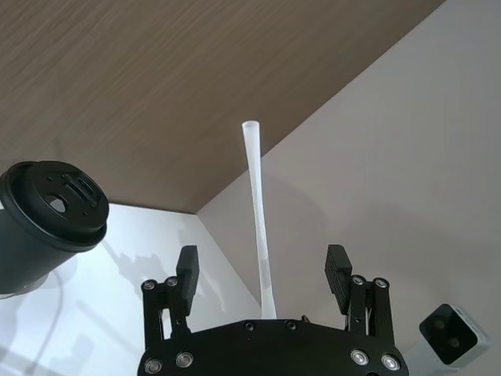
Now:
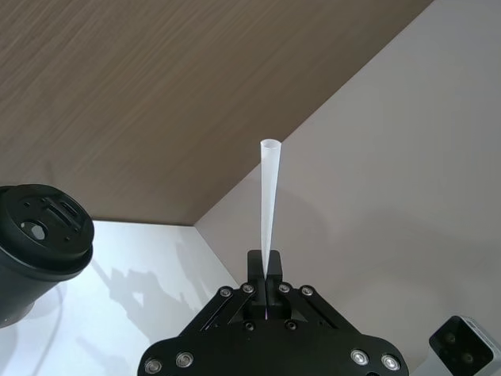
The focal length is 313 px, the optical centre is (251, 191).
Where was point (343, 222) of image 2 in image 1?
[343, 217]
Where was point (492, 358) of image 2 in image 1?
[476, 343]
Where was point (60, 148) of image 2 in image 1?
[76, 130]
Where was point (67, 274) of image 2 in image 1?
[84, 246]
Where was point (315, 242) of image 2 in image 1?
[314, 235]
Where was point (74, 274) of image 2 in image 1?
[90, 247]
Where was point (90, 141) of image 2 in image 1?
[104, 124]
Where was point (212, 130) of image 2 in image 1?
[220, 120]
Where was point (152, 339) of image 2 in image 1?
hidden
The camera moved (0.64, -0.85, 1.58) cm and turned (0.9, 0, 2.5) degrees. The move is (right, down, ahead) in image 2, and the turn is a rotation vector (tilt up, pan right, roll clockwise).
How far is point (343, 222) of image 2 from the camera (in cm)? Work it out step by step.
In image 1: (343, 217)
Lens distortion: small
With the camera's turn undone = (343, 217) rotated by (-0.9, 0, -2.5) degrees = (344, 218)
Shift in y = 218 - 222 = -4 px, too small to triangulate
Depth by eye ≈ 71.6 cm
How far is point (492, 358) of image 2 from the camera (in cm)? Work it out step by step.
In image 1: (476, 343)
Lens distortion: small
With the camera's turn undone = (476, 343) rotated by (-0.9, 0, -2.5) degrees = (484, 339)
Shift in y = 339 - 358 = -19 px
Pixels from centre = 339 - 191 = 148 px
Depth = (focal length * move down - pixels from centre * move ahead) / shift = (313 * (-0.85) - 148 * 1.58) / (-19) = (-266.05 - 233.84) / (-19) = -499.89 / (-19) = 26.3 cm
